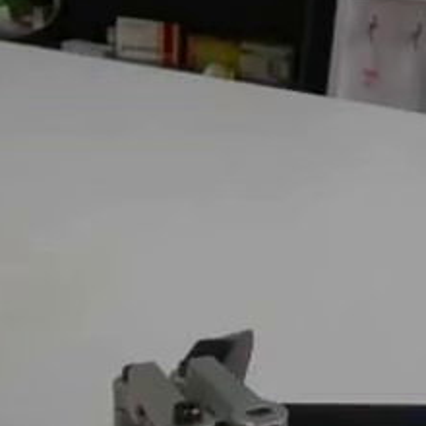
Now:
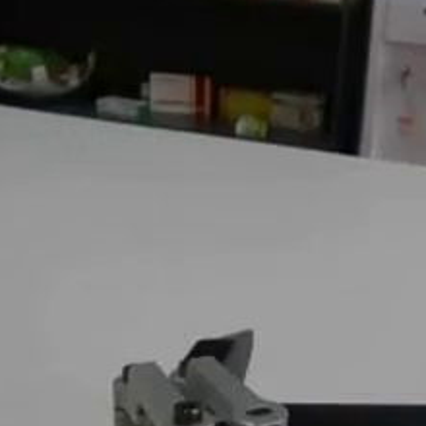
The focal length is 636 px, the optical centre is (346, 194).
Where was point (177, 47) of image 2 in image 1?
out of view
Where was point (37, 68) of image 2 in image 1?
[0, 8]
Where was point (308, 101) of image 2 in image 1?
[276, 52]
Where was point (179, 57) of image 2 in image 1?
[146, 2]
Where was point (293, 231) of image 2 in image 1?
[234, 156]
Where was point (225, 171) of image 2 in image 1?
[174, 102]
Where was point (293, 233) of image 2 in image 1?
[233, 158]
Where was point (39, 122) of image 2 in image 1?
out of view
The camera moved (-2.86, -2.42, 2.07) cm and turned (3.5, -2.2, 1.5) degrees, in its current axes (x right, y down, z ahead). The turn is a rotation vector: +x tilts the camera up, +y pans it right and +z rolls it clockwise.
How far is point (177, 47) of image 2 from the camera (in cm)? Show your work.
In image 1: out of view, so can't triangulate
Depth by eye ≈ 191.1 cm
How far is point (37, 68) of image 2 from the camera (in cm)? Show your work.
In image 1: (0, 8)
Lens distortion: small
Corrected for the turn = (0, 8) rotated by (-3.5, 2.2, -1.5) degrees = (32, 61)
Shift in y = 61 − 68 = -7 px, too small to triangulate
Depth by eye ≈ 176.6 cm
